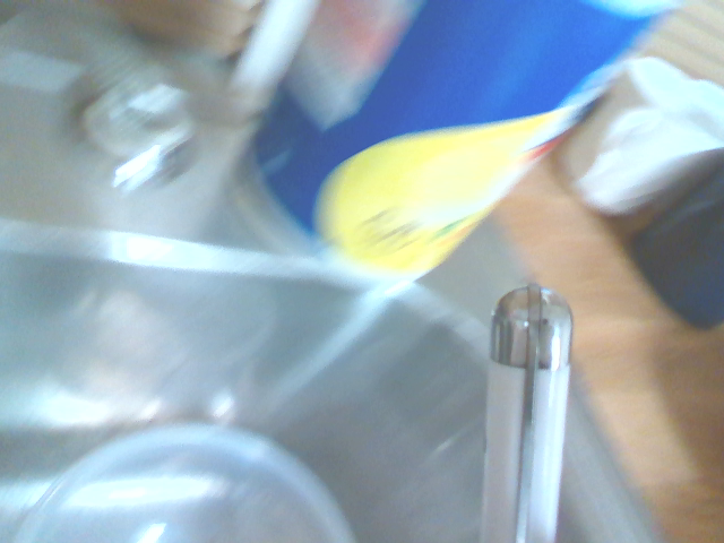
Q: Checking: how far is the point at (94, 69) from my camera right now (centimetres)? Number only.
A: 30.1
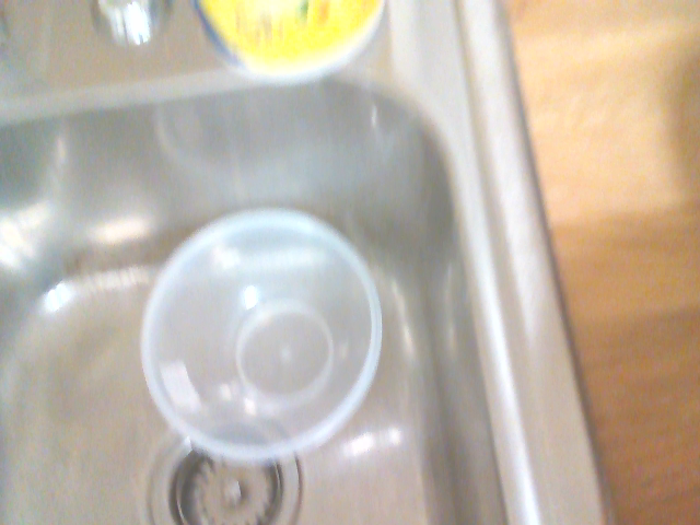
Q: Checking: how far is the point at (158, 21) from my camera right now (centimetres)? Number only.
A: 39.3
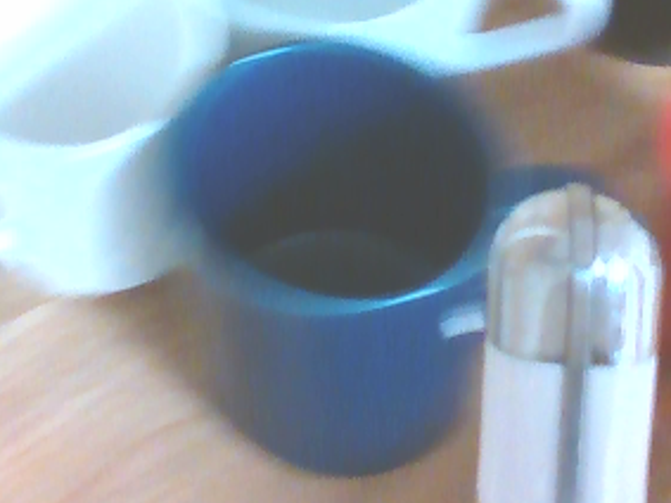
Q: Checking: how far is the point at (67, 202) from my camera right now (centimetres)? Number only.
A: 38.3
